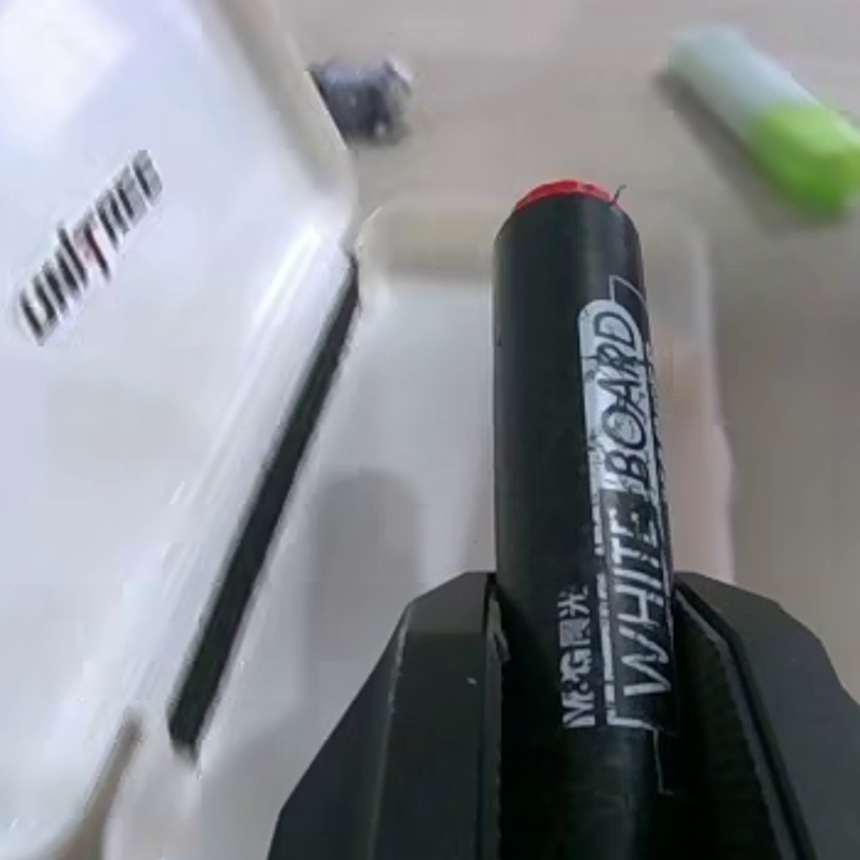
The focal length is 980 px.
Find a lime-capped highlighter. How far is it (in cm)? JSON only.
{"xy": [807, 148], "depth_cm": 25.9}
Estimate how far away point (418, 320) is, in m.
0.22
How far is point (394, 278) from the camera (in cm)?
22.0
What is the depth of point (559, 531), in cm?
9.2
